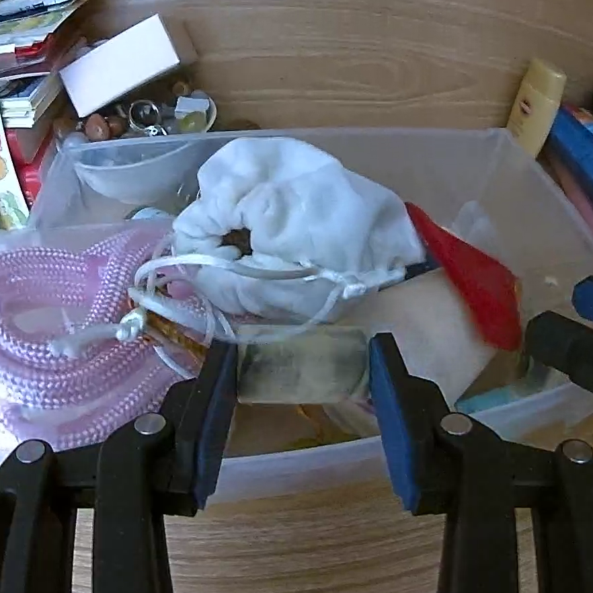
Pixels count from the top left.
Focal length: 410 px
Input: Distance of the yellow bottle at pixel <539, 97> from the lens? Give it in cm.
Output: 29.1 centimetres
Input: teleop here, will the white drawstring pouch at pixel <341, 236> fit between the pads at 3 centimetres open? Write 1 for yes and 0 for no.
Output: 0
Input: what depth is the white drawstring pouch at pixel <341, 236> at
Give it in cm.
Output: 11.8 centimetres
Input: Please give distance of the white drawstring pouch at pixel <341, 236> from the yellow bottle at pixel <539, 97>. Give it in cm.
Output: 28.0 centimetres
